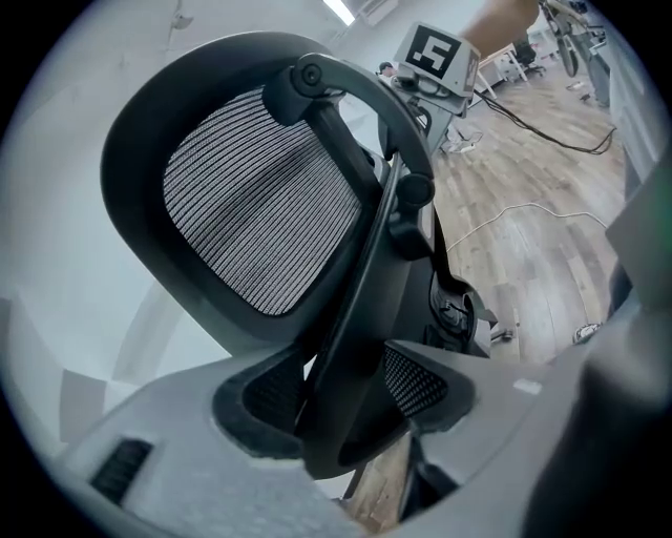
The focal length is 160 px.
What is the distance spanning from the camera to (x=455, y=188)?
152.6 centimetres

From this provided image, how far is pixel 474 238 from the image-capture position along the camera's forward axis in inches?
42.22

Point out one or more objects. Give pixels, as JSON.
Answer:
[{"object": "backrest", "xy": [257, 201]}]

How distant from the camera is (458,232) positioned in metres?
1.232

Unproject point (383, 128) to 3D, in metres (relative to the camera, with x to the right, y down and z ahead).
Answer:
(0.069, -0.217, 0.196)

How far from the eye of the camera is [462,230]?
1201 mm

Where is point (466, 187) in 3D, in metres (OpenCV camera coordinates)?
(1.419, -0.888, 1.374)

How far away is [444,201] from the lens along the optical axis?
5.203ft

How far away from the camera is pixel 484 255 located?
93.1 centimetres

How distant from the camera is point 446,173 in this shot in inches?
70.36

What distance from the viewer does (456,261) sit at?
3.666 ft
